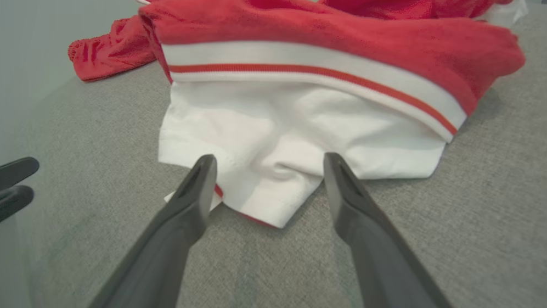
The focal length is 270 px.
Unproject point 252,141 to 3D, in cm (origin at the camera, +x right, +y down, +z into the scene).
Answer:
(-1.0, -0.6, 13.8)

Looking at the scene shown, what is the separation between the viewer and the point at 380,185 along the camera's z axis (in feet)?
0.486

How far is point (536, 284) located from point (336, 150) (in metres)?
0.092

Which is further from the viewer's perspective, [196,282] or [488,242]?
[196,282]

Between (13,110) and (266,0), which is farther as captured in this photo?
(13,110)

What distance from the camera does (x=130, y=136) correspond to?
24.3cm

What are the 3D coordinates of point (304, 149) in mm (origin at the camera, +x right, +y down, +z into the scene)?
(17, -2, 144)

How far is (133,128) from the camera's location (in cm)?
24.9

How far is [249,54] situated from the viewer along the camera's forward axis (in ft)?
0.416

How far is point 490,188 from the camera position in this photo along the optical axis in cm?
13.3

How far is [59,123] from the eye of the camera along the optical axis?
0.309 m

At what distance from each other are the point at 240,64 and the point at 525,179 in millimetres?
146

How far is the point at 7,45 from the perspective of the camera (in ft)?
2.208

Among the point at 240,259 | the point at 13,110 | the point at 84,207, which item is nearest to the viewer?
the point at 240,259

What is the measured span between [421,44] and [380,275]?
104mm

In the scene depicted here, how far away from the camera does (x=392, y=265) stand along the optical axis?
0.067m

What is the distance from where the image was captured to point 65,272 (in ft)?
0.597

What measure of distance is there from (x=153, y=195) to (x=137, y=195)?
1.5 cm

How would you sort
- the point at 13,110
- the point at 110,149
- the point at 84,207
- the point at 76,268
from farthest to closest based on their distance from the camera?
the point at 13,110 → the point at 110,149 → the point at 84,207 → the point at 76,268

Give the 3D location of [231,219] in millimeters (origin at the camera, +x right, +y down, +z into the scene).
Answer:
(-24, 38, 159)

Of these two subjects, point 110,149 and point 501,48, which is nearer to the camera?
point 501,48

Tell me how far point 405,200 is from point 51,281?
0.235 m

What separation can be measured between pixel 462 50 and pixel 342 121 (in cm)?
6.1
